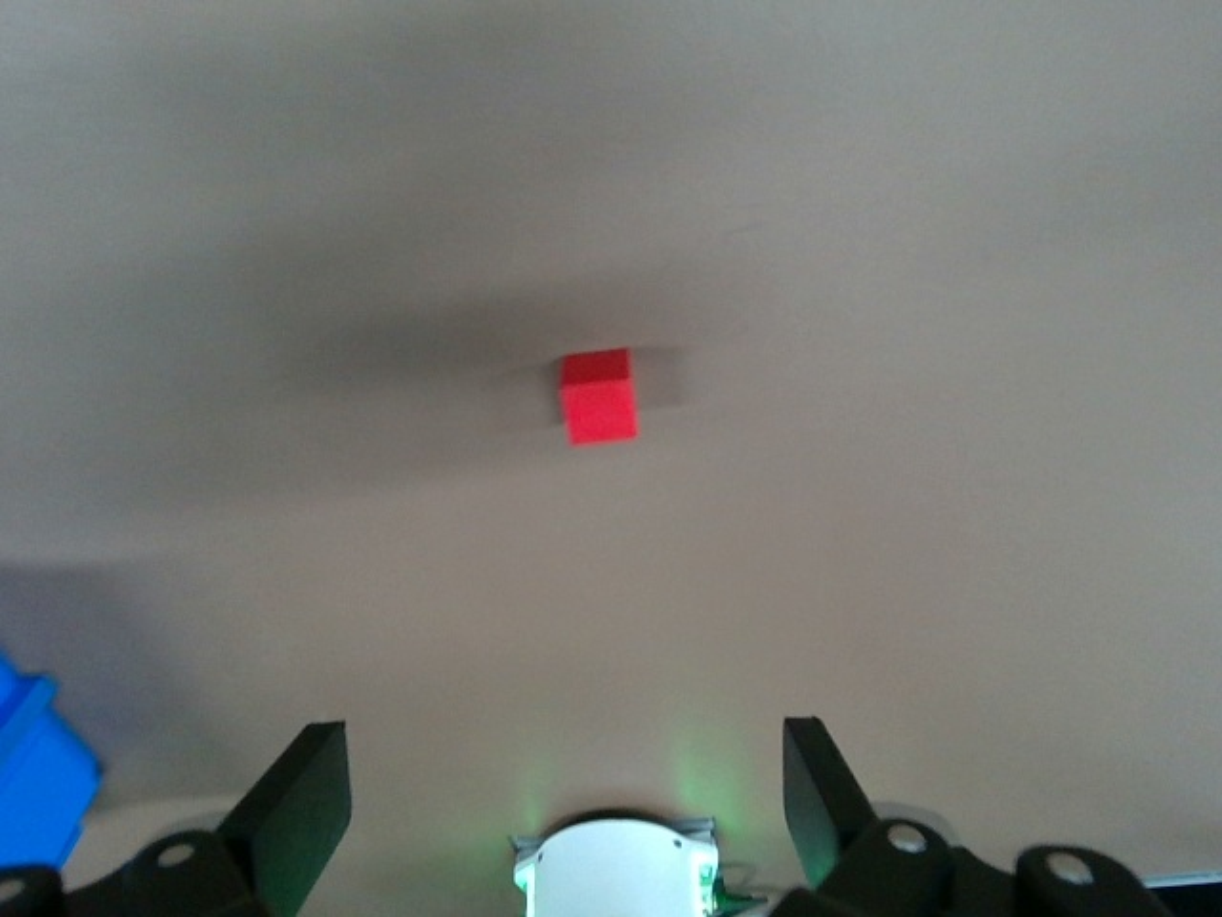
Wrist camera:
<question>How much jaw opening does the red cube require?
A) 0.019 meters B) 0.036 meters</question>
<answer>B</answer>
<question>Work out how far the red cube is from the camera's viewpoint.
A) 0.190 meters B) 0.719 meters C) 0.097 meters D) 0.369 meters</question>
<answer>D</answer>
